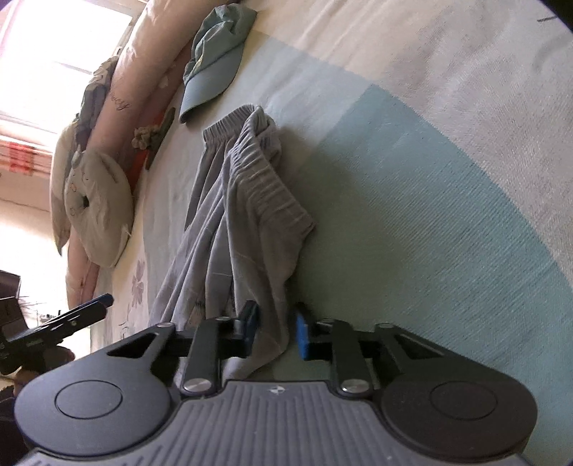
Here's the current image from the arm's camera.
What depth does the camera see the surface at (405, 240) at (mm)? ~130 mm
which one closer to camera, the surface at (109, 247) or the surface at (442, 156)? the surface at (442, 156)
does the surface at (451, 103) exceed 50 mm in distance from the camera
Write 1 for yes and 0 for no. 1
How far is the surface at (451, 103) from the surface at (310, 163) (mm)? ~110 mm
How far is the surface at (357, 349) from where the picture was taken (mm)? ~74 mm
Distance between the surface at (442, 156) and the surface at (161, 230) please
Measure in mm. ~408 mm
